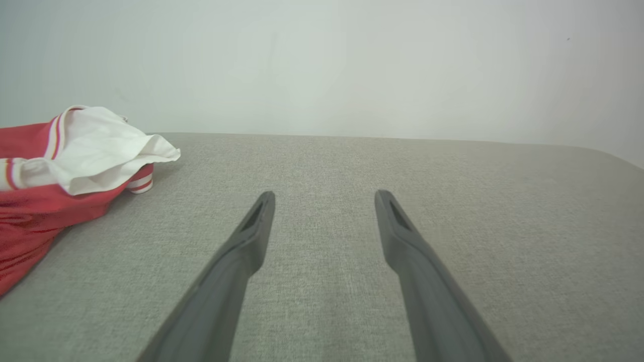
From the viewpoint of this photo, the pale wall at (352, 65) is 50 cm away.
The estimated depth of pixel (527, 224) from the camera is 24 cm.
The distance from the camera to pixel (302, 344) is 14 cm.
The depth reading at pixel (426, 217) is 23 cm.
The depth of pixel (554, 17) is 48 cm.
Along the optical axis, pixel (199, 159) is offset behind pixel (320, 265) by 12 cm.
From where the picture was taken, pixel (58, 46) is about 42 cm away.
